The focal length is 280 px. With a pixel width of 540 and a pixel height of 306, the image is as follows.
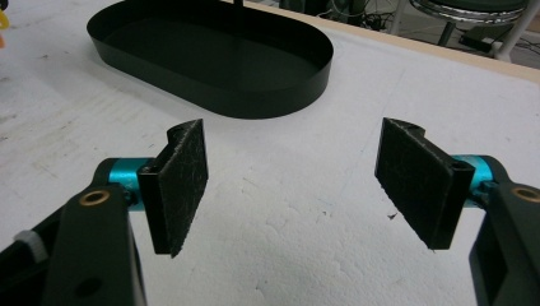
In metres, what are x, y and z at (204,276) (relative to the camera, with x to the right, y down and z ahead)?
(-0.036, 0.068, 0.153)

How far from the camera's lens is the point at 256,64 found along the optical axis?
0.30 metres

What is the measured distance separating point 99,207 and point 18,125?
0.25m

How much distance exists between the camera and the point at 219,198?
0.19m

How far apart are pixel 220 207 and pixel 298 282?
6.8 centimetres

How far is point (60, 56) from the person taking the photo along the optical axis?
12.69 inches

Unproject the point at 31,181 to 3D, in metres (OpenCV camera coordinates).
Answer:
(-0.172, 0.020, 0.199)

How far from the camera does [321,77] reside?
24.5 cm

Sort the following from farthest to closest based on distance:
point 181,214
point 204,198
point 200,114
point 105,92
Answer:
point 105,92, point 200,114, point 204,198, point 181,214

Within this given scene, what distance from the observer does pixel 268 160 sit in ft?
0.69

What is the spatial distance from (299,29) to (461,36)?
1.81m

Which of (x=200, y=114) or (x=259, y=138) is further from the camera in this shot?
(x=200, y=114)

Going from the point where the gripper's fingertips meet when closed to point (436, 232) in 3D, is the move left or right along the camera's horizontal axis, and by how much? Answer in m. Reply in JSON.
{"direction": "right", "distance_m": 0.040}

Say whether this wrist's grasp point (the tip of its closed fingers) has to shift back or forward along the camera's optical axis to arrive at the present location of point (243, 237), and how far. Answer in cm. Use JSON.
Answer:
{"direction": "forward", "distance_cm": 5.6}

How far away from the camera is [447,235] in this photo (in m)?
0.08

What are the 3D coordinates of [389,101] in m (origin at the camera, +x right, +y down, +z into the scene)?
(0.113, -0.049, 0.259)

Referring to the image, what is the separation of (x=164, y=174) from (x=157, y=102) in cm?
20.6

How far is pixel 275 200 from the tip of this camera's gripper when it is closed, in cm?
7.8

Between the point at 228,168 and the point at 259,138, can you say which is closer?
the point at 228,168

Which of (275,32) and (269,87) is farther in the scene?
(275,32)

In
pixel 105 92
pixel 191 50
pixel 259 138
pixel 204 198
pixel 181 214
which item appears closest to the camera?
pixel 181 214

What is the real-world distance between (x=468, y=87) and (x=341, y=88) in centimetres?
12.7

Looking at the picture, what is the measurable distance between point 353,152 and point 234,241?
0.11 m

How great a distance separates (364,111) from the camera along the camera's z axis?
24.9 centimetres

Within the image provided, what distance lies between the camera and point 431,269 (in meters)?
0.15

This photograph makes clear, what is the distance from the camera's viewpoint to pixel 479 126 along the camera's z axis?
0.23 metres

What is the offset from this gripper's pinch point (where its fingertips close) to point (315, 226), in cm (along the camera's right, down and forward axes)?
(2.0, 3.7, 6.1)
